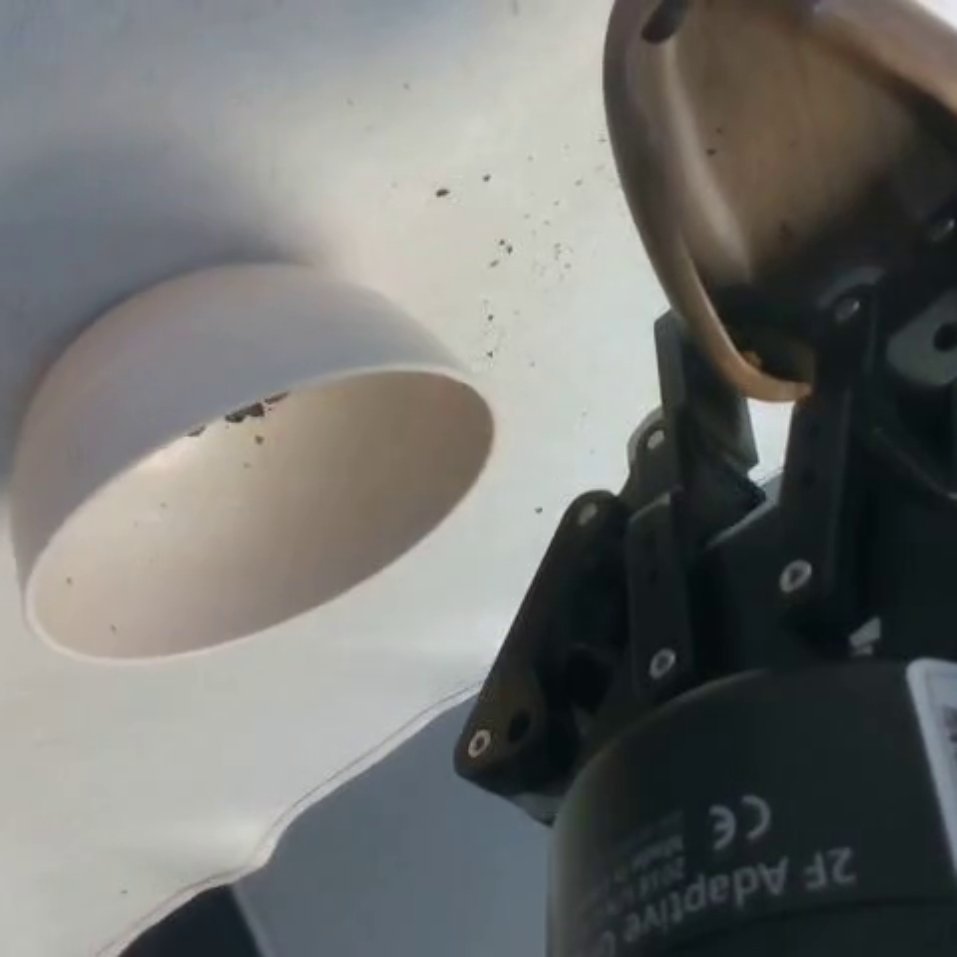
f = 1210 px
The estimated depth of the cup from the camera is 7.7 inches.
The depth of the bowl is 13.7 inches.
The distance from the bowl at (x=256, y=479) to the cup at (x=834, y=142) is 8.2 inches.
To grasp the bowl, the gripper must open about 4.1 inches.
